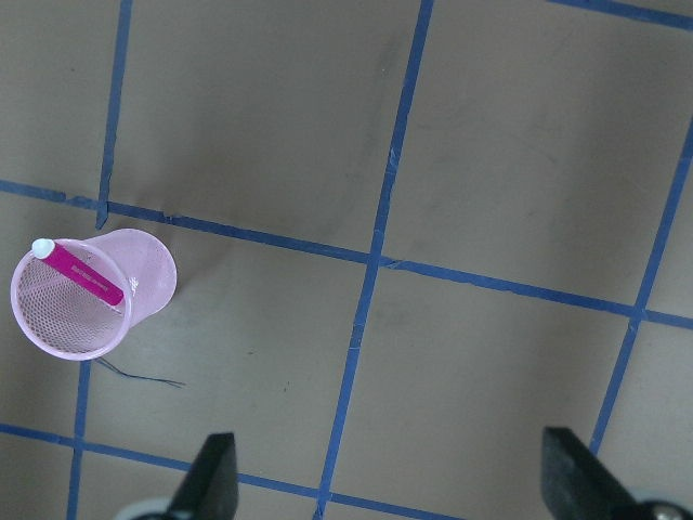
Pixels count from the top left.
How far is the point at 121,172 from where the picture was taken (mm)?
443 mm

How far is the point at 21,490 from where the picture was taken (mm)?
508 mm

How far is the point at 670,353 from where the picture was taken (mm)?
449 mm

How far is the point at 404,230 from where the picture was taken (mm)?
440 mm

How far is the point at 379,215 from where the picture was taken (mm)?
439 mm

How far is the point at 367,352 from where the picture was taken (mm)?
463 mm

